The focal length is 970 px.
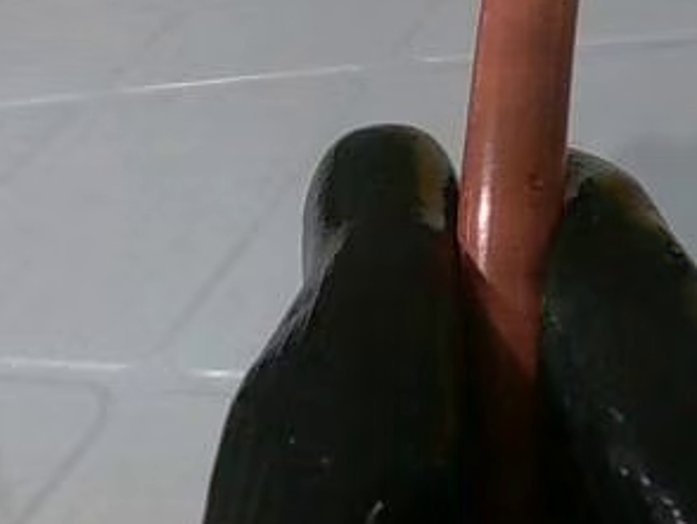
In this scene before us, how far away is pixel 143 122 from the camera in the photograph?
1.051 ft

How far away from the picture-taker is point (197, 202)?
0.889 ft

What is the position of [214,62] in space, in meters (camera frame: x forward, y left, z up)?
(0.336, 0.047, 0.070)

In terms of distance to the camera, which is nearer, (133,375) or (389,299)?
(389,299)

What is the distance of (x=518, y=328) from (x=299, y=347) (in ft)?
0.055

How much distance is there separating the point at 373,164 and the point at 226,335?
5.70 inches

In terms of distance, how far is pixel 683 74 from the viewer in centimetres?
23.2

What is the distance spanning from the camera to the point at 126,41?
1.241 feet

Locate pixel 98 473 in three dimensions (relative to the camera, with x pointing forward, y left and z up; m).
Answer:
(0.208, 0.051, -0.042)

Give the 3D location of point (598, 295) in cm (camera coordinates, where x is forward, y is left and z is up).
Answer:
(6.7, -1.7, -0.2)

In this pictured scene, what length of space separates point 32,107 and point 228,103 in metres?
0.096

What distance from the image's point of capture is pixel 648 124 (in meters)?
0.223

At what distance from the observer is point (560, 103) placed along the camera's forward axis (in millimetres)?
77

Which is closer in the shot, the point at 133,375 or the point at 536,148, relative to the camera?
the point at 536,148

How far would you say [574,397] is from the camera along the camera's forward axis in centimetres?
6.4

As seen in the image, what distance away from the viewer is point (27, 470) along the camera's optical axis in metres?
0.216

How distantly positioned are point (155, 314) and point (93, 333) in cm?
1.6

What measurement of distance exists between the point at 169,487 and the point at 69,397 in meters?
0.045

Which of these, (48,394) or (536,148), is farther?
(48,394)

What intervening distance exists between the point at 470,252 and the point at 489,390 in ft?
0.034

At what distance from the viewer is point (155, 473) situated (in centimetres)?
20.2
